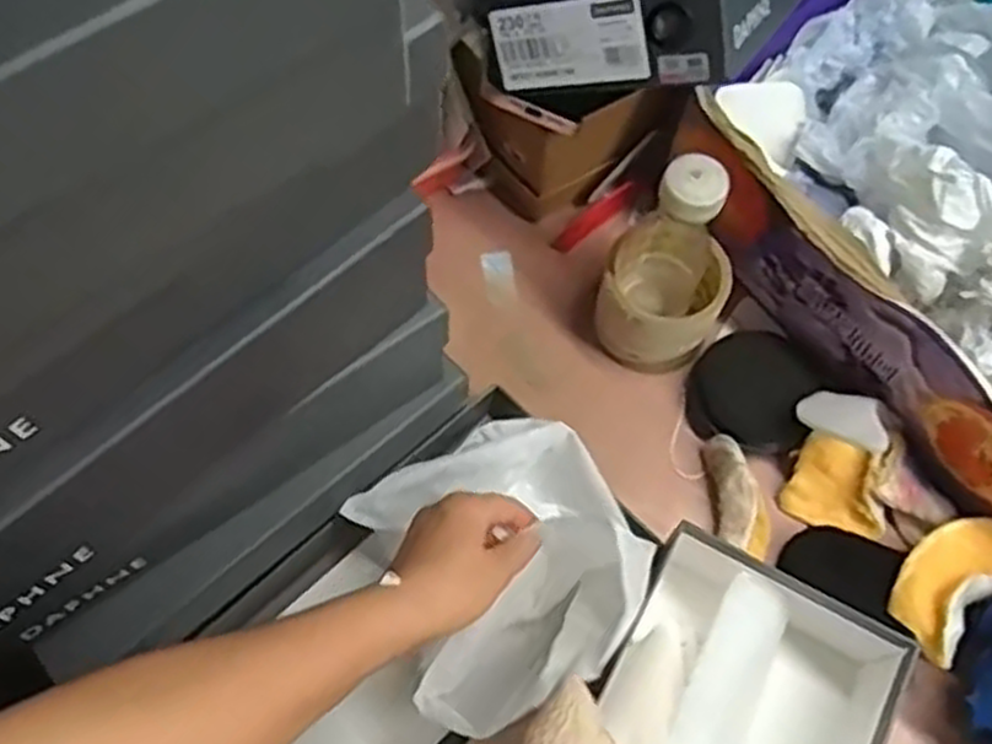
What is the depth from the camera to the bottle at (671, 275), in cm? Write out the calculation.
Edge pixels: (718, 161), (624, 365)
Real size parallel to the image plane ≈ 15.5 cm
Apparent size = √((718 − 624)² + (365 − 161)²) = 225 px
Focal length ≈ 920 px
Depth = focal length × real size ÷ apparent size = 920 × 15.5 ÷ 225 = 63.4 cm
